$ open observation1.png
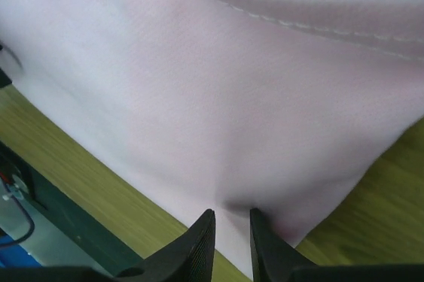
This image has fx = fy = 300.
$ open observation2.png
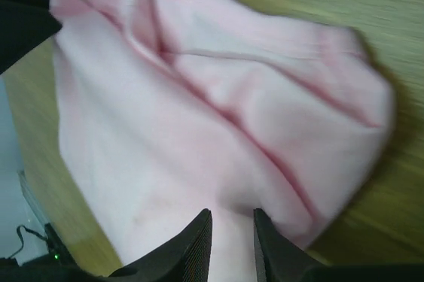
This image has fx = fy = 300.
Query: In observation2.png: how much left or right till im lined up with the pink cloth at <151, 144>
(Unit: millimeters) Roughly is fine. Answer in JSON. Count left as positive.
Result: {"left_mm": 48}
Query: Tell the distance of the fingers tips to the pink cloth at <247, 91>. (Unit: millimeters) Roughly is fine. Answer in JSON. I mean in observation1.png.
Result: {"value_mm": 66}
